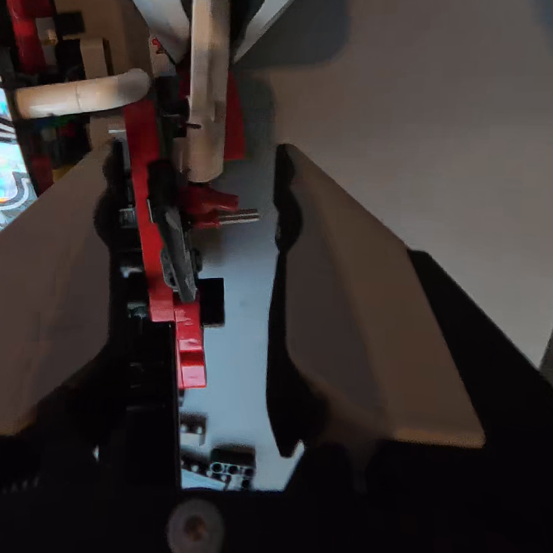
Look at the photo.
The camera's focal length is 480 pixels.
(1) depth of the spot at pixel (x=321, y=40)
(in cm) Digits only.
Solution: 16.5
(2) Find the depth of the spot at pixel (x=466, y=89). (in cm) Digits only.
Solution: 18.0
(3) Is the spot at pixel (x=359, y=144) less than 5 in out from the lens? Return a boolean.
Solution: false
